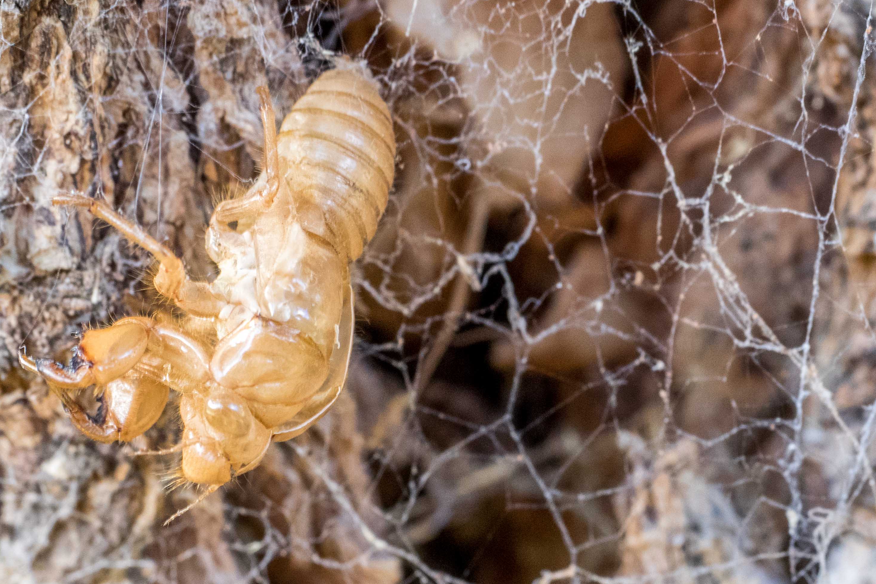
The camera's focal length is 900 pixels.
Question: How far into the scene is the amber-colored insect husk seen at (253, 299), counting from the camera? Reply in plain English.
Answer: About 53 mm.

